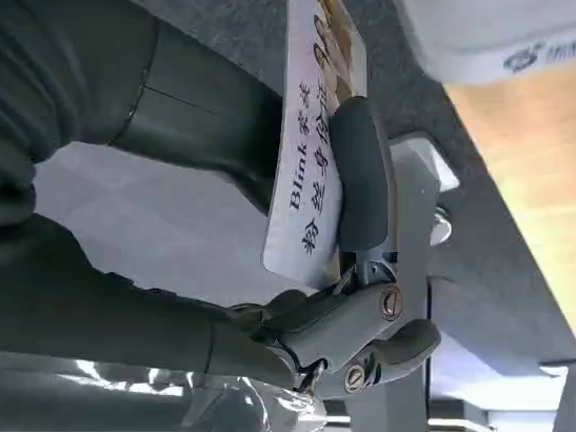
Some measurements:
> Camera distance of the spot at pixel x=72, y=217? Use a full sentence.
The spot at pixel x=72, y=217 is at a depth of 222.7 cm.
> Estimate the camera's range to the spot at pixel x=477, y=34. Use a full sentence.
The distance from the camera to the spot at pixel x=477, y=34 is 12.2 cm.
> So which is further, the spot at pixel x=380, y=396 or the spot at pixel x=458, y=419? Use a full sentence.
As for the spot at pixel x=380, y=396 and the spot at pixel x=458, y=419, the farther away is the spot at pixel x=458, y=419.
> What distance separates the spot at pixel x=467, y=30 from the camera? Use a full sentence.
From the look of it, the spot at pixel x=467, y=30 is 12.3 cm from the camera.
> Estimate depth: the spot at pixel x=363, y=411. Use a full sentence.
The camera is separated from the spot at pixel x=363, y=411 by 101.3 cm.
